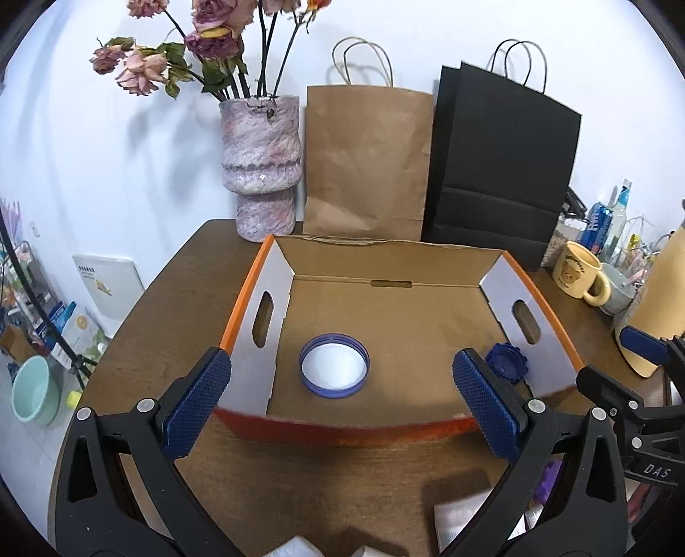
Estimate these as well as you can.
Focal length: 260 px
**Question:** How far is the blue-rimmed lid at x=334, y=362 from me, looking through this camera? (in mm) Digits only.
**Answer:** 250

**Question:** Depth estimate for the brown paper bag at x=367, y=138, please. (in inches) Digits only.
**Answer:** 14.4

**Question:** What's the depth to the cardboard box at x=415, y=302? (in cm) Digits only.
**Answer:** 33.2

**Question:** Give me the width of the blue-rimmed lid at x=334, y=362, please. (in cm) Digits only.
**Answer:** 6.8

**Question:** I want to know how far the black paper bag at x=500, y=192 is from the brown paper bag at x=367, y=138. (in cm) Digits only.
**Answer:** 22.6

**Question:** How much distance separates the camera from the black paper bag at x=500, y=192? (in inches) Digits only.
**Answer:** 13.7

